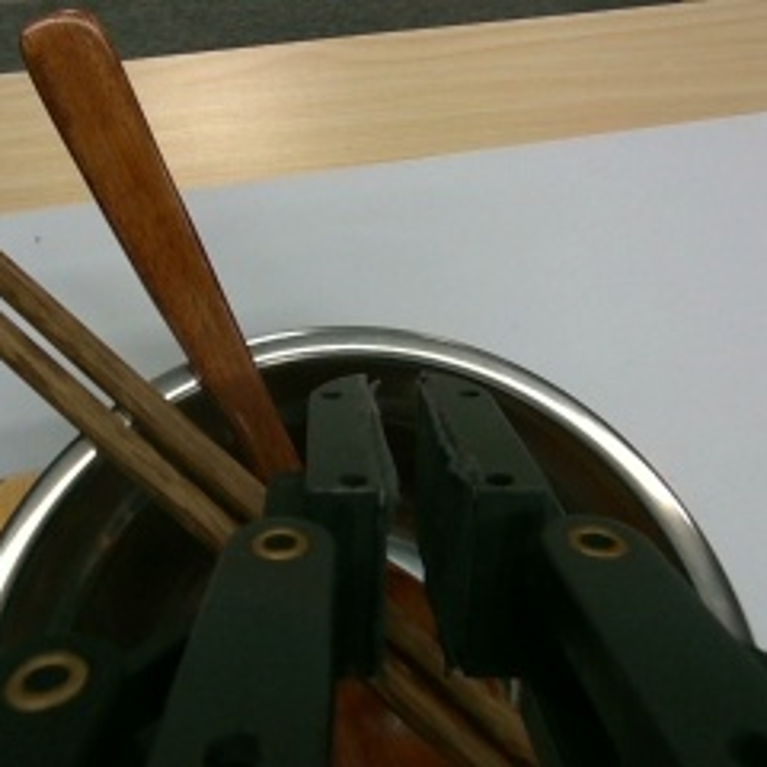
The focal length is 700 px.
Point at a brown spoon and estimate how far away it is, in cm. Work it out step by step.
Location: (78, 71)
Opposite edges: (131, 263), (197, 230)
Size in pixels = √((197 - 131)² + (263 - 230)²) = 74 px
True size ≈ 1.4 cm
Depth = focal length · true size / size in pixels = 700 · 1.4 / 74 = 13.2 cm
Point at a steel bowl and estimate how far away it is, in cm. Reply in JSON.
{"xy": [97, 567], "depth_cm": 12.2}
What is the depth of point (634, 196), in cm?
23.4
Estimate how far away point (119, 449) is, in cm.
9.8
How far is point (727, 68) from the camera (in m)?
0.303
